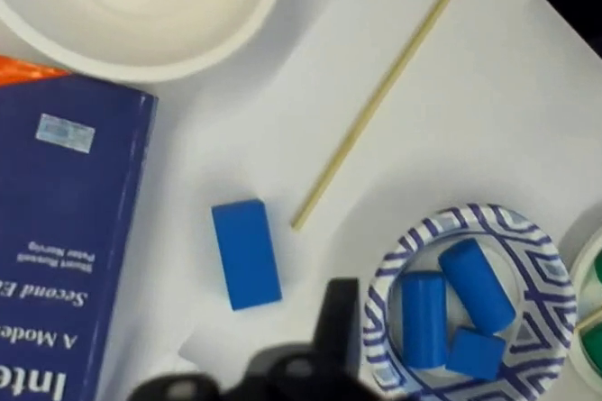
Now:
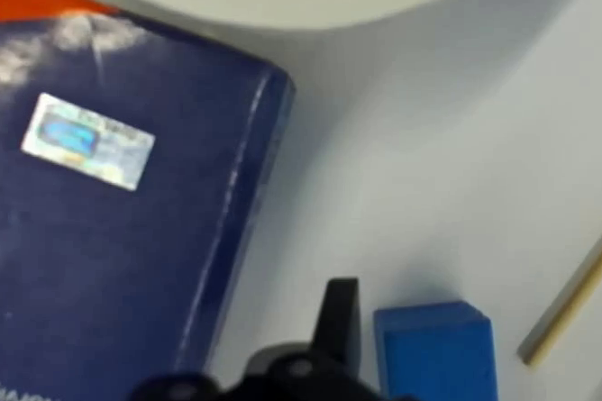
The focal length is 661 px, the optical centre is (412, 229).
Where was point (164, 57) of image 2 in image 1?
[95, 93]
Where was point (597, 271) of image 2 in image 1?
[327, 178]
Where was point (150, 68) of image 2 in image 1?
[90, 98]
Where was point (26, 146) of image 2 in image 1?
[37, 136]
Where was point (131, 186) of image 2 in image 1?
[86, 151]
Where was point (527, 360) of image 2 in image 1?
[294, 227]
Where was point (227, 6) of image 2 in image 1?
[124, 73]
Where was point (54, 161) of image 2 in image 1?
[50, 142]
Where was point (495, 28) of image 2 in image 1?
[260, 57]
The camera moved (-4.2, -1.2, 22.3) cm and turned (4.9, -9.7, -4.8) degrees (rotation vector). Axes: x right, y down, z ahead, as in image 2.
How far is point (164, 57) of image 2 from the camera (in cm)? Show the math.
In image 1: (95, 93)
Lens distortion: small
With the camera's turn undone = (95, 93) rotated by (-4.9, 9.7, 4.8) degrees = (236, 138)
Shift in y = 138 - 57 = 81 px
Pixels from centre = 138 - 229 = -91 px
Depth = (focal length × move down - pixels from centre × move ahead) / shift = (661 × (-1.2) - (-91) × 22.3) / 81 = (-793.2 - (-2029.3)) / 81 = 1236.1 / 81 = 15.3 cm
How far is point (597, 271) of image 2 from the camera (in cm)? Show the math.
In image 1: (327, 178)
Lens distortion: small
With the camera's turn undone = (327, 178) rotated by (-4.9, 9.7, 4.8) degrees = (442, 233)
Shift in x = 442 - 597 = -155 px
Pixels from centre = 442 - 412 = 30 px
Depth = (focal length × move right - pixels from centre × move ahead) / shift = (661 × (-4.2) - 30 × 22.3) / (-155) = (-2776.2 - 669) / (-155) = -3445.2 / (-155) = 22.2 cm
